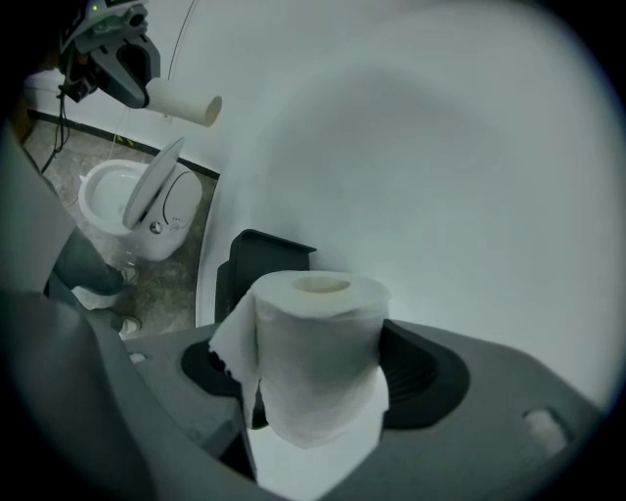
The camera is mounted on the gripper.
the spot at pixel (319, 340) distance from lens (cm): 7.0
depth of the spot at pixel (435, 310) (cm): 8.7
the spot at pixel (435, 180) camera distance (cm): 10.2
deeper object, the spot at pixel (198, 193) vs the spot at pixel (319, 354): spot at pixel (198, 193)
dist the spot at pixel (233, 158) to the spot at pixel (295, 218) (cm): 74.6
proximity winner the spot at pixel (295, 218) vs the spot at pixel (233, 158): spot at pixel (295, 218)
